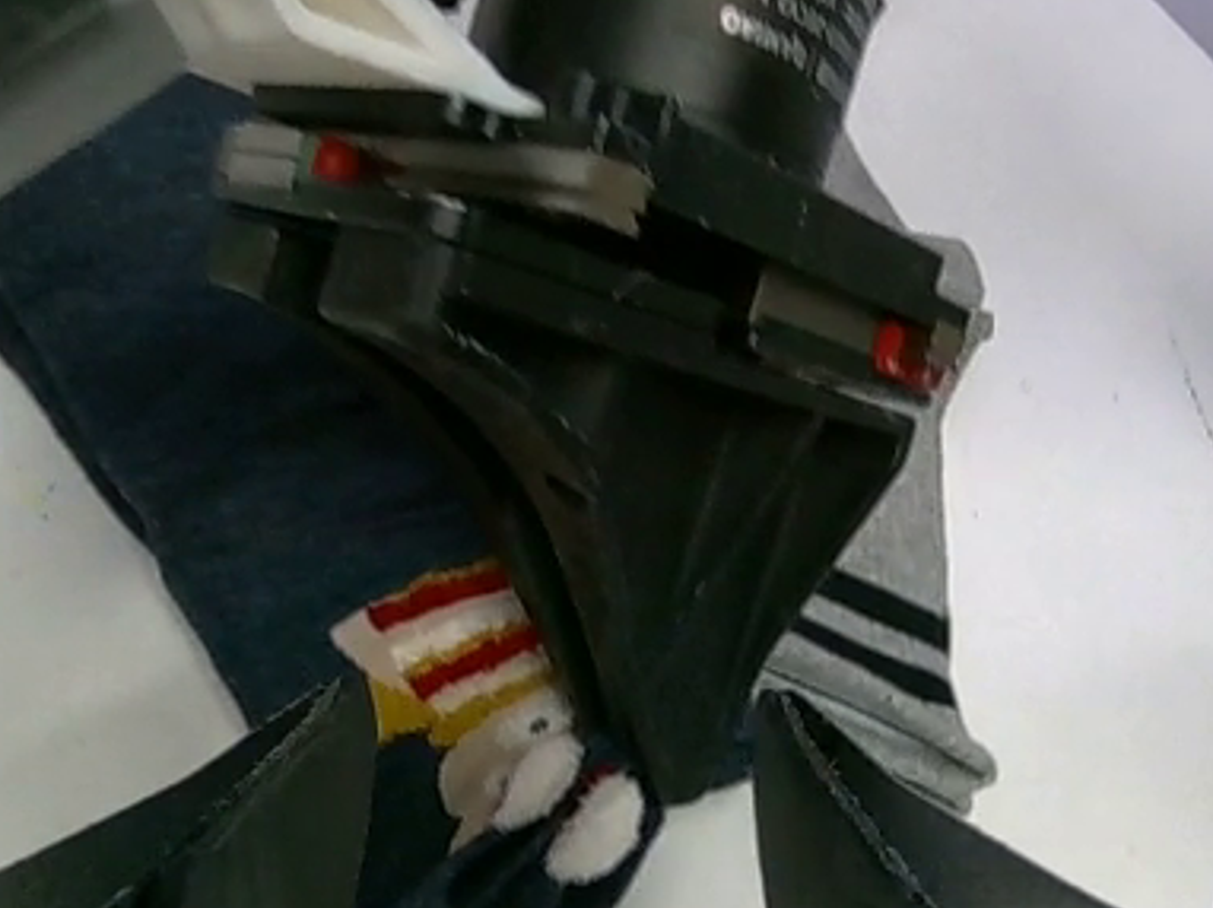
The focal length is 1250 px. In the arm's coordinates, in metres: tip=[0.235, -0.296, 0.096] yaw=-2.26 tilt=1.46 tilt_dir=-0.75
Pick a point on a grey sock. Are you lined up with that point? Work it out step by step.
Grey sock: at (862, 652)
Where the gripper would land if it went straight down: (346, 902)
Offset right in the picture ≈ 0.111 m
Offset up in the picture ≈ 0.072 m
Picture right, in the arm's axes = (cos(yaw), sin(yaw)) = (cos(-2.26), sin(-2.26)) = (-0.636, -0.772)
Picture up, in the arm's axes = (-sin(yaw), cos(yaw)) = (0.772, -0.636)
Move = offset right * picture right + offset up * picture up = 0.111 * (-0.636, -0.772) + 0.072 * (0.772, -0.636) = (-0.015, -0.131) m
Goal = tip + move = (0.235, -0.296) + (-0.015, -0.131) = (0.220, -0.427) m
Distance to move = sqrt((-0.015)^2 + (-0.131)^2) = 0.132 m
Lined up (within 0.02 m)? 0.132 >= 0.02, so no
